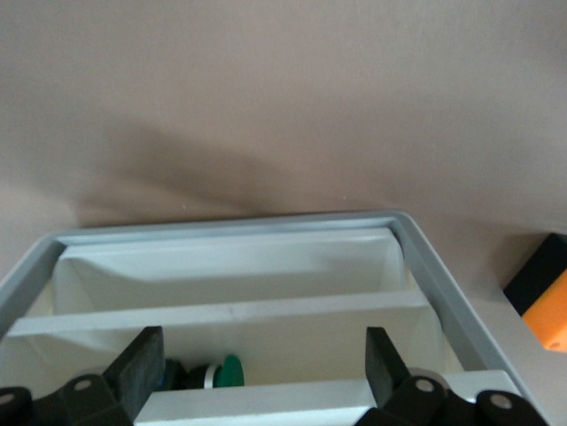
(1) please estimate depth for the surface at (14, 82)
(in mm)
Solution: 211 mm
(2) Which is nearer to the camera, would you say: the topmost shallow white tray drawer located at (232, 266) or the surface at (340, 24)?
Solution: The surface at (340, 24)
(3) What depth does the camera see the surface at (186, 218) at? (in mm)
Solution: 273 mm
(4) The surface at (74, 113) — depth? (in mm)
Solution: 222 mm
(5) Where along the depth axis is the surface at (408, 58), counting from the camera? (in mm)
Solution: 211 mm
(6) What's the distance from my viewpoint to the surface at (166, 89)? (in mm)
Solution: 216 mm
